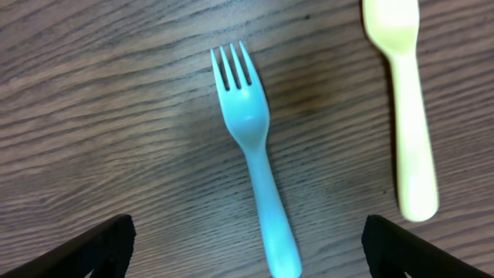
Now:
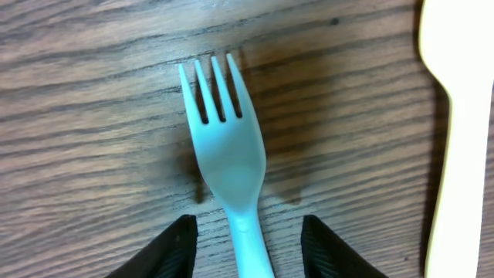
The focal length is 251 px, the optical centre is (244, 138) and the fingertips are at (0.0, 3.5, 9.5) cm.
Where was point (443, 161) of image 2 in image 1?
[395, 109]
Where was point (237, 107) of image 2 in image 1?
[248, 78]
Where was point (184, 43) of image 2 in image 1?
[211, 39]
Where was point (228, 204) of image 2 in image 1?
[245, 144]
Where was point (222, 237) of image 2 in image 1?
[244, 177]
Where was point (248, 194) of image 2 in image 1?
[258, 138]
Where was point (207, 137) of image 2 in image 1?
[229, 100]
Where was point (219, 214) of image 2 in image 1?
[240, 159]
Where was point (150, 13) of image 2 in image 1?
[190, 22]
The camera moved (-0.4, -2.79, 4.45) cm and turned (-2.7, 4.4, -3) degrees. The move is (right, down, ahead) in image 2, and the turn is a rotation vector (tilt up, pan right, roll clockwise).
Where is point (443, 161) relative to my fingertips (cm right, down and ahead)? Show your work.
Same point in image 1: (395, 109)
Lens distortion: small
With the camera's turn undone = (395, 109) rotated by (2.7, -4.4, 3) degrees = (372, 106)
Parallax in x = 372 - 443 = -71 px
Pixels from centre = 372 - 244 = 128 px
Depth = (focal length * move right - pixels from centre * move ahead) / parallax = (251 * (-0.4) - 128 * 4.45) / (-71) = (-100.4 - 569.6) / (-71) = -670 / (-71) = 9.4 cm
Right of the camera = (x - centre x) * depth / focal length = (443 - 244) * 9.4 / 251 = 7.5 cm
Down from the camera = (y - centre y) * depth / focal length = (161 - 138) * 9.4 / 251 = 0.9 cm
Offset = (right, down, depth) - fingertips = (7.5, 0.9, 9.4) - (0.0, 3.5, 9.5) = (7.5, -2.6, -0.1) cm
Between the fingers? no
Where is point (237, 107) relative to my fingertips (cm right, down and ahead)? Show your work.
Same point in image 1: (248, 78)
Lens distortion: small
With the camera's turn undone = (248, 78) rotated by (2.7, -4.4, 3) degrees = (232, 65)
Parallax in y = 65 - 107 = -42 px
Pixels from centre = 65 - 138 = -73 px
Depth = (focal length * move down - pixels from centre * move ahead) / parallax = (251 * (-2.79) - (-73) * 4.45) / (-42) = (-700.29 - (-324.85)) / (-42) = -375.44 / (-42) = 8.9 cm
Right of the camera = (x - centre x) * depth / focal length = (237 - 244) * 8.9 / 251 = -0.2 cm
Down from the camera = (y - centre y) * depth / focal length = (107 - 138) * 8.9 / 251 = -1.1 cm
Offset = (right, down, depth) - fingertips = (-0.2, -1.1, 8.9) - (0.0, 3.5, 9.5) = (-0.2, -4.6, -0.6) cm
Between the fingers? no
